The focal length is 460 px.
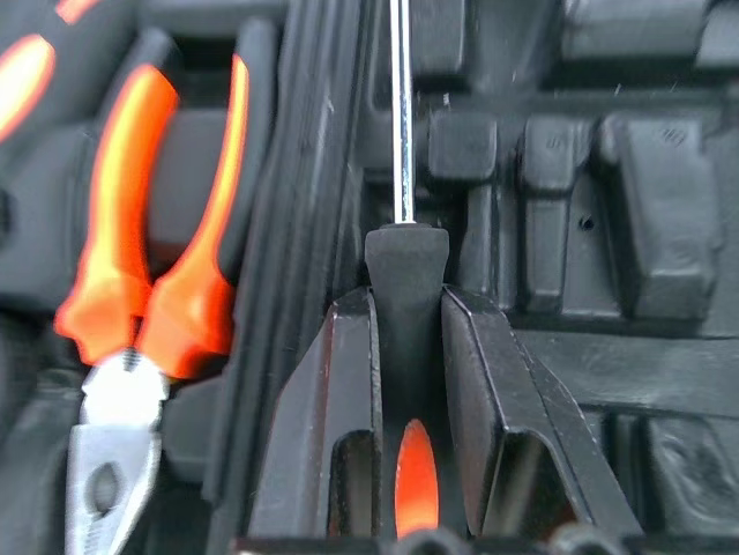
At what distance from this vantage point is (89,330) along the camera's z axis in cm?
11.1

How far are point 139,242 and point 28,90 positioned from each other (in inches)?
2.51

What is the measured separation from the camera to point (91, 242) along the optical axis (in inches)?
4.56

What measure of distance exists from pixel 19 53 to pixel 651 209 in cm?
18.3

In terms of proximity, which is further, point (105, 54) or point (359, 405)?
point (105, 54)

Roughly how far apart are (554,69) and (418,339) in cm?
8.6

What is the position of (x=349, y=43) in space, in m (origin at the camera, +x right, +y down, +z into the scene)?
(-0.005, -0.063, 0.120)

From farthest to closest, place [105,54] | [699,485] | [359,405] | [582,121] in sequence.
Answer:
[105,54]
[582,121]
[699,485]
[359,405]

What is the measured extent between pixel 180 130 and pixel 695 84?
141 millimetres

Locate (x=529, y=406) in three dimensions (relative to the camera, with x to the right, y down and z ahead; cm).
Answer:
(2.2, 1.8, 6.3)

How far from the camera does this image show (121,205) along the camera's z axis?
4.68 inches

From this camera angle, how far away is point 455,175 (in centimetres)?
11.1

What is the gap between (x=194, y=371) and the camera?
107 millimetres

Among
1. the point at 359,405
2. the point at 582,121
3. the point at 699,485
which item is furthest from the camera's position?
the point at 582,121

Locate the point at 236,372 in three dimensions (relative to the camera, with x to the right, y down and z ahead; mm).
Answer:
(-29, 20, 98)

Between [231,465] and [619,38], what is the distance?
0.142 meters

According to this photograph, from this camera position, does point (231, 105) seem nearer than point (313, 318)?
No

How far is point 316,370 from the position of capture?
70 mm

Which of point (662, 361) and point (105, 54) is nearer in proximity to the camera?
point (662, 361)

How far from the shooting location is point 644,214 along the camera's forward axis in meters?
0.102

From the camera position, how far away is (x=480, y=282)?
105mm

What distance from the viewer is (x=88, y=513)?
3.95 inches

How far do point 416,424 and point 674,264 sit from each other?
0.066 metres
